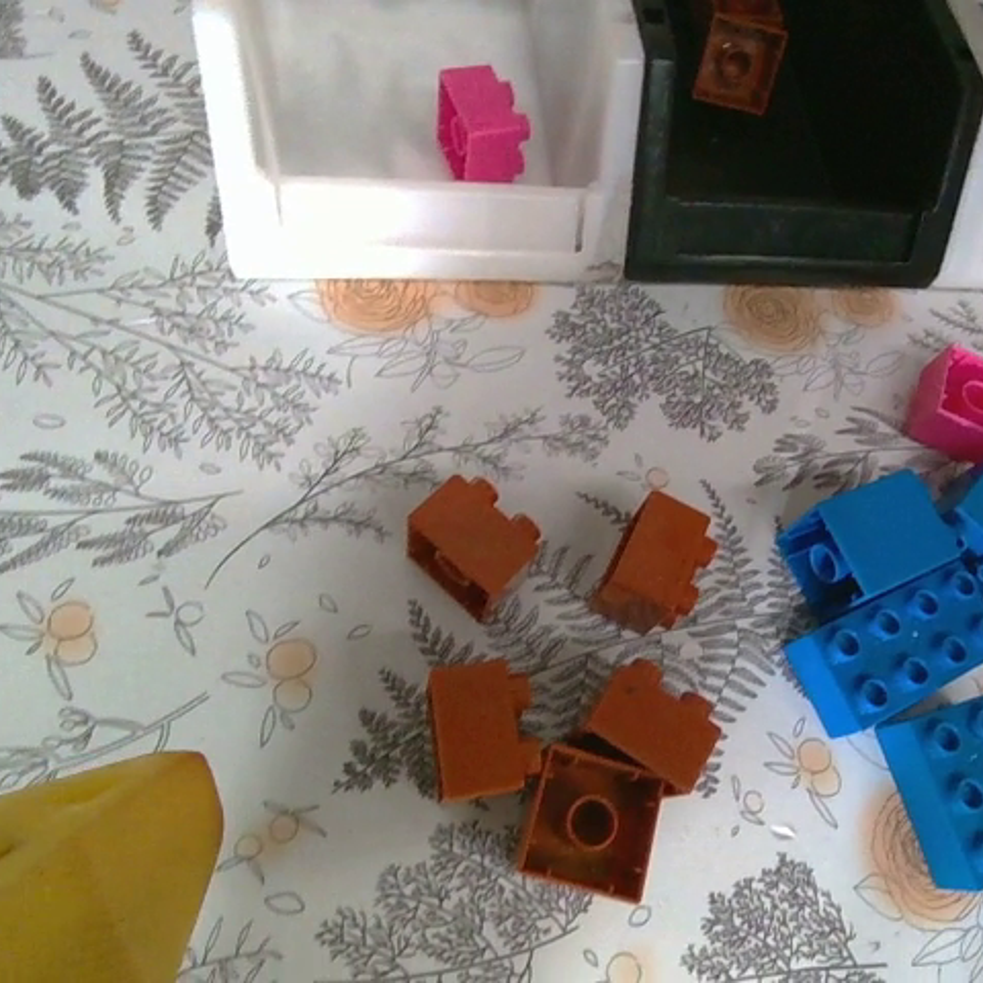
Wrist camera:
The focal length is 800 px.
Horizontally in the image, which side of the pink lego at (480, 127) is the gripper on?
A: right
B: left
=> A
In the camera image, is the orange-brown brick at (644, 592) up or down from the pink lego at (480, 127)?
A: up
B: down
=> B
Find the pink lego at (480, 127) in the image. Is the orange-brown brick at (644, 592) to the right or left of it?
A: right
B: left
=> A
